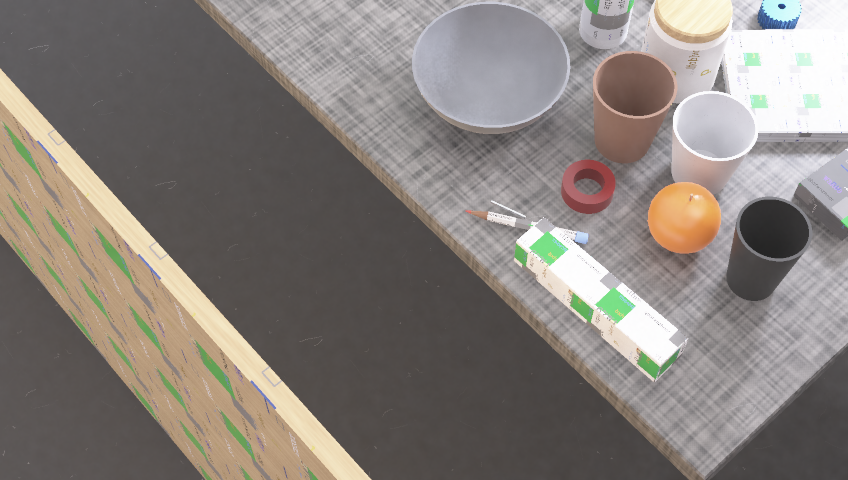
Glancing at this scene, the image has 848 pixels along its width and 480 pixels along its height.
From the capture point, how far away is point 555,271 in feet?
4.06

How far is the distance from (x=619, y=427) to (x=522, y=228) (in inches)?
25.02

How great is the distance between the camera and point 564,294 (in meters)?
1.25

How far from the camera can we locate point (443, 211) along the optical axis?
1320 mm

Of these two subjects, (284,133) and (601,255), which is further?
(284,133)

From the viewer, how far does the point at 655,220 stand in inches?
49.63

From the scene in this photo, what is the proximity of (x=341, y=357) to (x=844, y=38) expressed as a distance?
2.814 feet

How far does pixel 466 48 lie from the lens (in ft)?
4.61

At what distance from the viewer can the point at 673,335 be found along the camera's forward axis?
1203mm

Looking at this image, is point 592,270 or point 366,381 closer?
point 592,270

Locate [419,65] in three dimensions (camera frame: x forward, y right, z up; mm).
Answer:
(1360, -5, 184)

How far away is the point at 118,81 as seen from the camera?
2157mm

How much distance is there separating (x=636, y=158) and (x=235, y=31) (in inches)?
18.54

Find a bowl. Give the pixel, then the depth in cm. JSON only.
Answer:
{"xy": [490, 67], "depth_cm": 140.7}

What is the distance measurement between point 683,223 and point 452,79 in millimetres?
311

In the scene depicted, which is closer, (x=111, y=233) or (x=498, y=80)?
(x=111, y=233)

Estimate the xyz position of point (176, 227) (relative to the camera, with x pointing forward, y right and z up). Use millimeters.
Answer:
(2014, -387, 20)

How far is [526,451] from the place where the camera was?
1.83 meters
